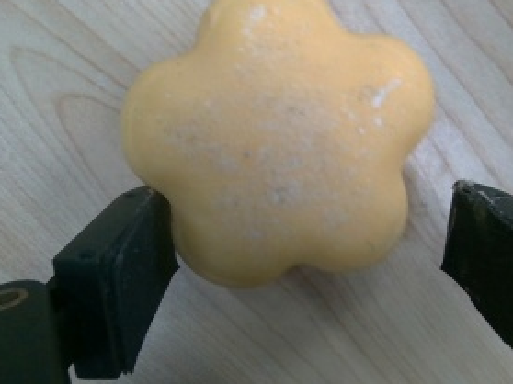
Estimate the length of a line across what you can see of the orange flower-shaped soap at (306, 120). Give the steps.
Actual size: about 5.8 cm
Endpoints: (179, 248), (391, 36)
Apparent size = sqrt((391 - 179)^2 + (248 - 36)^2) = 300 px
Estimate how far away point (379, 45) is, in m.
0.07
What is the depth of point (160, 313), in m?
0.12
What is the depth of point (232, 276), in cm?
7.8
